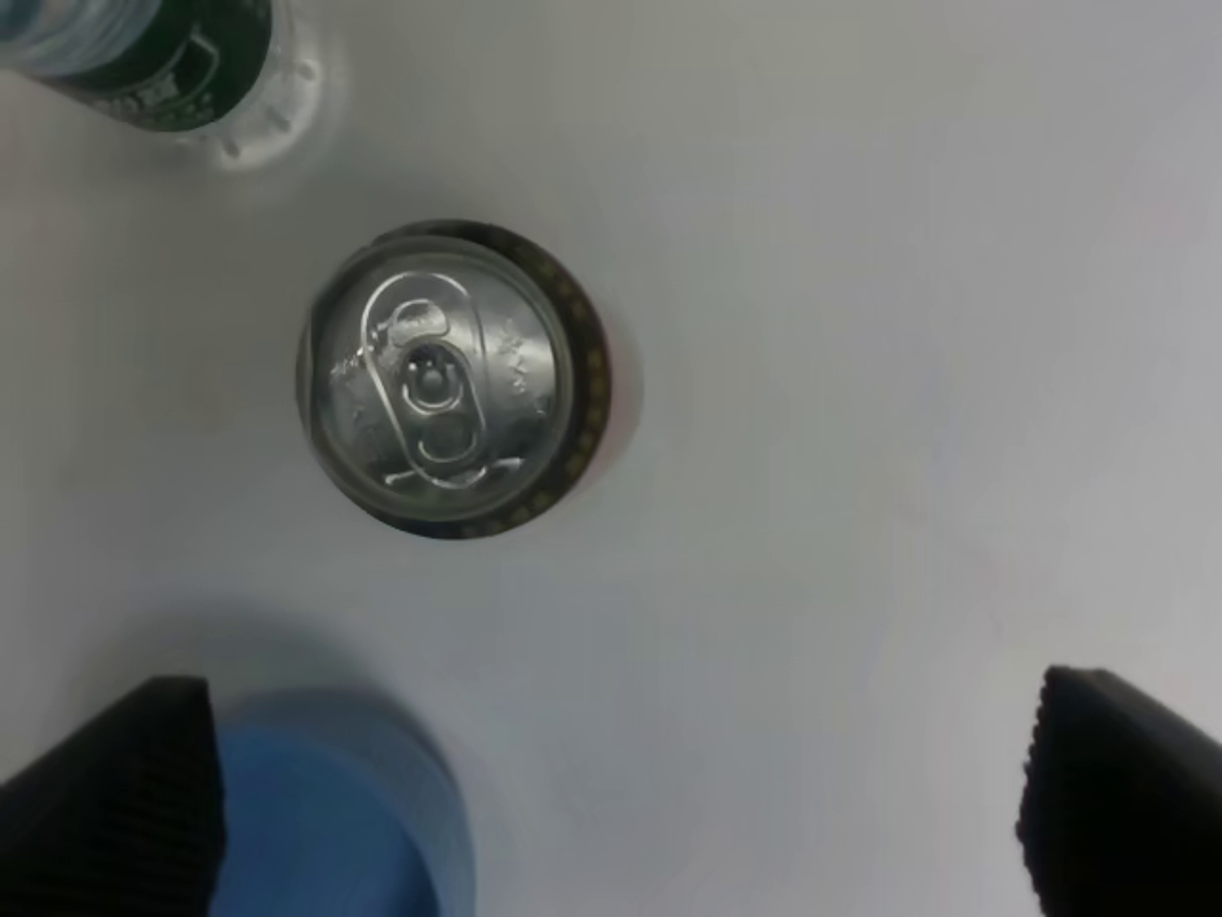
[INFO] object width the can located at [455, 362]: 6 cm
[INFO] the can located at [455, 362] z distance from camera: 22 cm
